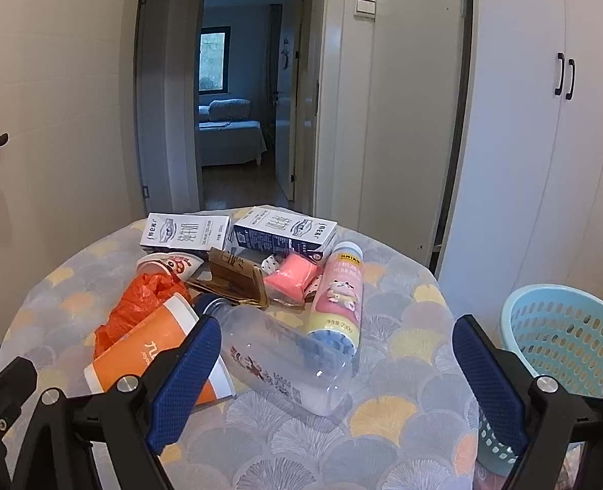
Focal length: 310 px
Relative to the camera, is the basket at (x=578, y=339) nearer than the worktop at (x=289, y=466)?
no

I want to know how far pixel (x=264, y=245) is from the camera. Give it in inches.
16.2 in

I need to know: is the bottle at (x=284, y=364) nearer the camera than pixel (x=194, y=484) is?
no

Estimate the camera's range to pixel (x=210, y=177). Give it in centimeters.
344.5 cm

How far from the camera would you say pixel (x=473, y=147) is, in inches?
22.5 in

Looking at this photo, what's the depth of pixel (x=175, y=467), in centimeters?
17.9 cm

